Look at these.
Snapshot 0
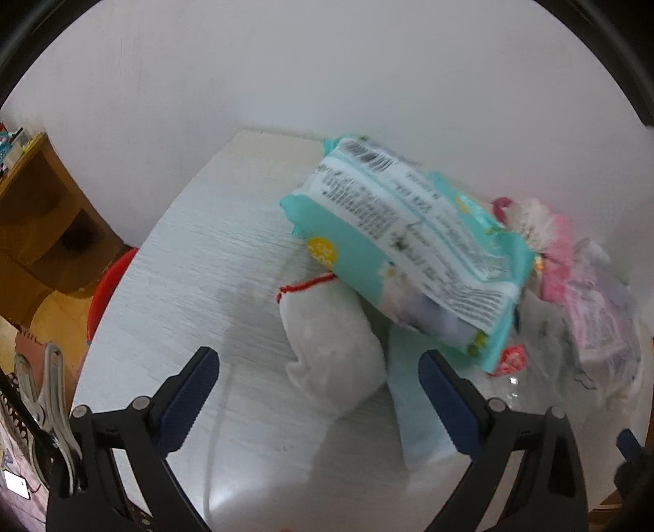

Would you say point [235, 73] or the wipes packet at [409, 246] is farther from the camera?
point [235, 73]

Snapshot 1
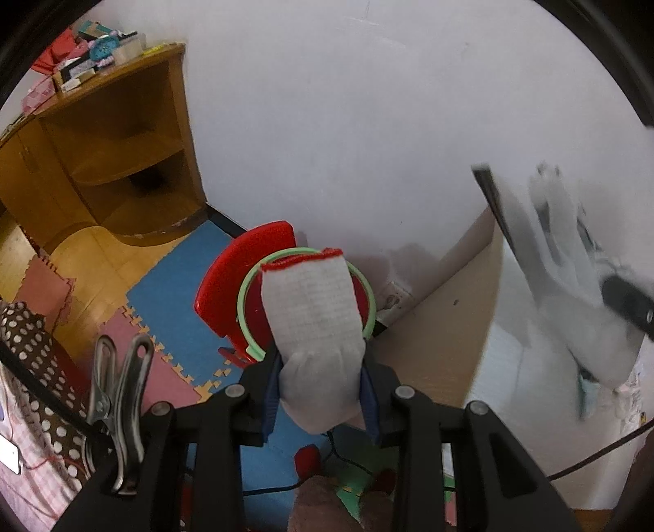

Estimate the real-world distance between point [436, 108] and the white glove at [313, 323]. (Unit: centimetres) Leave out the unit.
35.8

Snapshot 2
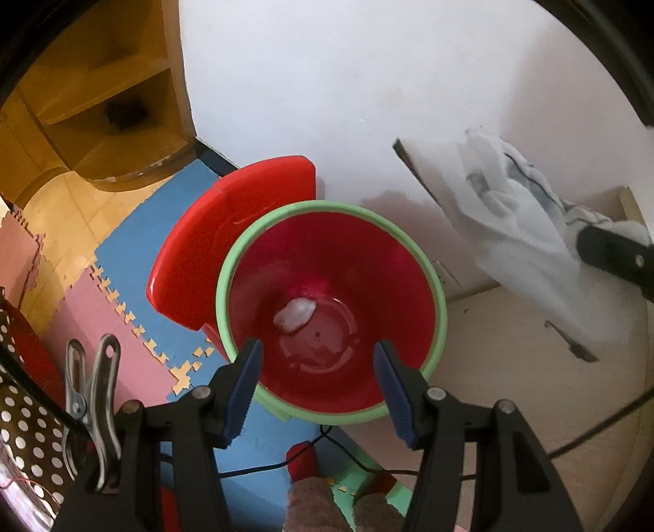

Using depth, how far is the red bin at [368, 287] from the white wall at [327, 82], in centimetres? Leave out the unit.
31.5

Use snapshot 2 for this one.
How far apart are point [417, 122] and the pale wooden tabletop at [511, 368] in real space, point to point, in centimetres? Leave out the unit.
32.4

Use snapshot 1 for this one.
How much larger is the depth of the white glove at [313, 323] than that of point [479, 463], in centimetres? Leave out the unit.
5.9

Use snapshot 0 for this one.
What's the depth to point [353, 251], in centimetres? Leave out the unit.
12.8

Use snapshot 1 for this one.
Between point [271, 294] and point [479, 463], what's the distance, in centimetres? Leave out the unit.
10.1

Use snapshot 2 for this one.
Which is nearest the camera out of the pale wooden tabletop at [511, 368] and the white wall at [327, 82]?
pale wooden tabletop

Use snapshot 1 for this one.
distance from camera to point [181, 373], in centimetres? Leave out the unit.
74.4

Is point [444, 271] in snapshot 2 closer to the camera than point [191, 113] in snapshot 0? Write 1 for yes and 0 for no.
0

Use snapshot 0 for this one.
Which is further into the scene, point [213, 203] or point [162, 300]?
point [213, 203]

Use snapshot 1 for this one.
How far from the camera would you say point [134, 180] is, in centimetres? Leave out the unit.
83.7

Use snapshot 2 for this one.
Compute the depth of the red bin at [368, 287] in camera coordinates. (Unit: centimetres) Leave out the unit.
37.0

